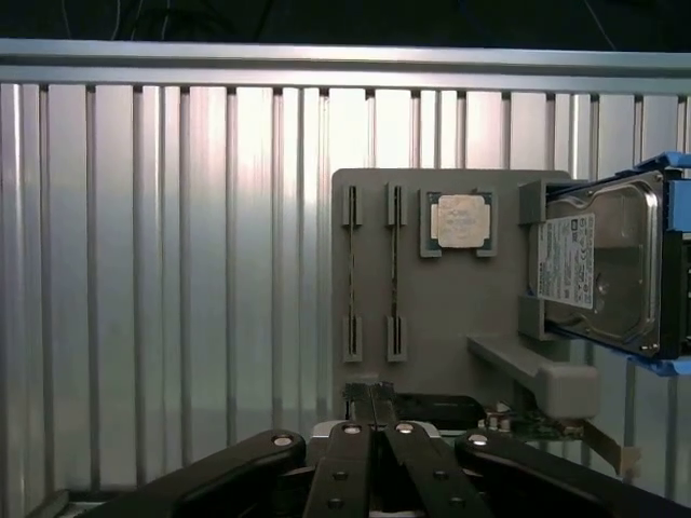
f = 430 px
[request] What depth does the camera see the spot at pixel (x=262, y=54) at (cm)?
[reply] 36.3 centimetres.
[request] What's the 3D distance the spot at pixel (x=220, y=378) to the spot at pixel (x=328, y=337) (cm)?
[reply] 10.0 centimetres.
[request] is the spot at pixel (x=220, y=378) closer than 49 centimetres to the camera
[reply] Yes.
